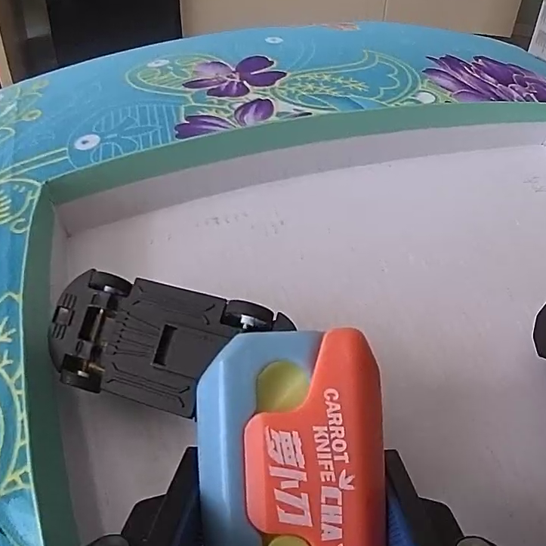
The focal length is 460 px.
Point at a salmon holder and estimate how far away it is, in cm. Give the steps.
Location: (288, 404)
Opposite edges: (199, 489), (384, 480)
Span in the image = √((384 - 199)² + (489 - 480)²) = 185 px
Physical span ≈ 4.1 cm
Distance from the camera = focal length × physical span / span in the image = 460 × 4.1 / 185 = 10.2 cm
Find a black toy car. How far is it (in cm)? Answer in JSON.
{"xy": [142, 342], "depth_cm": 12.3}
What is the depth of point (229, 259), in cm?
17.6
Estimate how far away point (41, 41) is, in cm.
101.0
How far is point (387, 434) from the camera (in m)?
0.136
